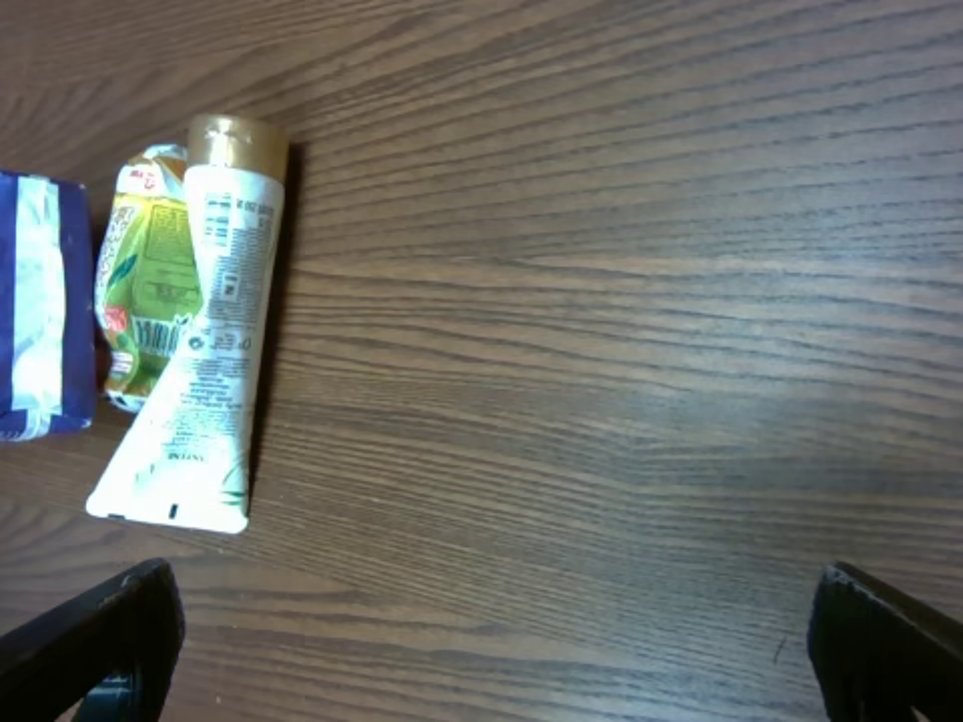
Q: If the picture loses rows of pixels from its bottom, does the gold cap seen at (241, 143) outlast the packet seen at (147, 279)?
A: yes
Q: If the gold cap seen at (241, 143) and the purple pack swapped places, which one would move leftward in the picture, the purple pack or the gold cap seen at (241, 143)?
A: the gold cap
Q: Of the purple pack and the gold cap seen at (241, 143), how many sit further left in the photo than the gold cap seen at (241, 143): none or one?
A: one
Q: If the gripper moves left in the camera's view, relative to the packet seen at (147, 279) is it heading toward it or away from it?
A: toward it
